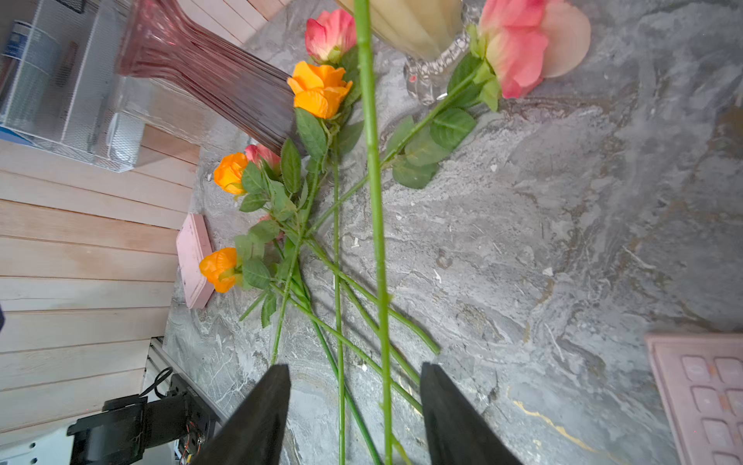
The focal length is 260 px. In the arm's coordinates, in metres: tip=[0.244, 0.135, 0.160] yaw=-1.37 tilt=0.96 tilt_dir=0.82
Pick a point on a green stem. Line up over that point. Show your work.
Green stem: at (383, 297)
Spot straight below the gripper: (478, 338)
Offset right in the picture ≈ -0.087 m
Offset up in the picture ≈ 0.030 m
Picture right, in the arm's axes = (cos(yaw), sin(yaw)) = (cos(-1.37), sin(-1.37)) = (0.199, -0.980)
Picture up, in the arm's axes = (-sin(yaw), cos(yaw)) = (0.980, 0.199)
Move = offset right · picture right + offset up · picture up = -0.087 · (0.199, -0.980) + 0.030 · (0.980, 0.199) = (0.012, 0.091) m
Goal = tip + move = (0.244, 0.135) + (0.012, 0.091) = (0.256, 0.226) m
Distance to move = √(0.012² + 0.091²) = 0.092 m
Lined up before the move (within 0.02 m)? 0.092 ≥ 0.02, so no
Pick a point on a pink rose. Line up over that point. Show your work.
Pink rose: at (535, 33)
Spot straight below the gripper: (478, 338)
Offset right in the picture ≈ 0.071 m
Offset up in the picture ≈ 0.183 m
Picture right, in the arm's axes = (cos(yaw), sin(yaw)) = (cos(-1.37), sin(-1.37)) = (0.199, -0.980)
Picture up, in the arm's axes = (-sin(yaw), cos(yaw)) = (0.980, 0.199)
Move = offset right · picture right + offset up · picture up = 0.071 · (0.199, -0.980) + 0.183 · (0.980, 0.199) = (0.193, -0.033) m
Goal = tip + move = (0.244, 0.135) + (0.193, -0.033) = (0.437, 0.102) m
Distance to move = √(0.193² + (-0.033)²) = 0.196 m
Lined up before the move (within 0.02 m)? 0.196 ≥ 0.02, so no
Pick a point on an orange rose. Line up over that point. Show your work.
Orange rose: at (220, 262)
Spot straight below the gripper: (478, 338)
Offset right in the picture ≈ -0.370 m
Offset up in the picture ≈ 0.082 m
Picture right, in the arm's axes = (cos(yaw), sin(yaw)) = (cos(-1.37), sin(-1.37)) = (0.199, -0.980)
Picture up, in the arm's axes = (-sin(yaw), cos(yaw)) = (0.980, 0.199)
Move = offset right · picture right + offset up · picture up = -0.370 · (0.199, -0.980) + 0.082 · (0.980, 0.199) = (0.007, 0.379) m
Goal = tip + move = (0.244, 0.135) + (0.007, 0.379) = (0.251, 0.514) m
Distance to move = √(0.007² + 0.379²) = 0.379 m
Lined up before the move (within 0.02 m)? 0.379 ≥ 0.02, so no
